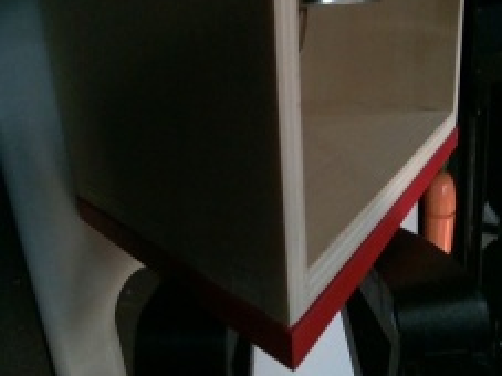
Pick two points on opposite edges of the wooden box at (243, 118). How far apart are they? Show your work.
Actual size ≈ 11.6 cm
Opposite edges: (63, 118), (454, 118)
Size in the image = 454 − 63 = 391 px
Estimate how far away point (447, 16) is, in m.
0.10
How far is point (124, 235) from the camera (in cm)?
9.1
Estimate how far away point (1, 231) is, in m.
0.10
